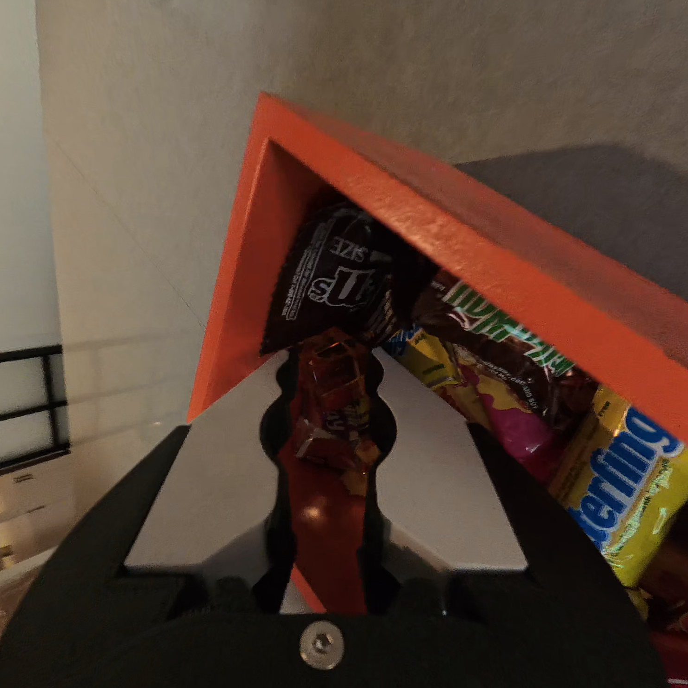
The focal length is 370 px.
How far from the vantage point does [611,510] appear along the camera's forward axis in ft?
0.32

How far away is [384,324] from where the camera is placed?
152mm

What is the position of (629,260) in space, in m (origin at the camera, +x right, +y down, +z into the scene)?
(0.098, -0.027, 0.137)

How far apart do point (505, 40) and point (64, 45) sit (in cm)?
50.2

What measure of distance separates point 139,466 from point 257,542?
0.111ft

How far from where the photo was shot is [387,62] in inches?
7.40

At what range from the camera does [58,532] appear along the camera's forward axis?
4254mm

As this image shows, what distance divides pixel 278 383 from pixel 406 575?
0.06m

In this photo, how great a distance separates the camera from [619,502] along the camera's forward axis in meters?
0.10

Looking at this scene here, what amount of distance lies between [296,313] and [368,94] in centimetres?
12.3

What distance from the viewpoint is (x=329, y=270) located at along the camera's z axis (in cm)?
13.4

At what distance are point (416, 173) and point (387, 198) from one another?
4.6cm

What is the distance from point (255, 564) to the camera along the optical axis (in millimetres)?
66

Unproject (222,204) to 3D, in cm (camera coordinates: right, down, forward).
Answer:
(-9.2, -10.0, 29.0)

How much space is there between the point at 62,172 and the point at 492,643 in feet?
2.21

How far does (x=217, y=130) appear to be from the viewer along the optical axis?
0.921ft

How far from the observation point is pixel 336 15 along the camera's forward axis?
0.665 feet

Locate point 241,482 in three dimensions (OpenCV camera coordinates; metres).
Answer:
(-0.022, 0.030, 0.075)
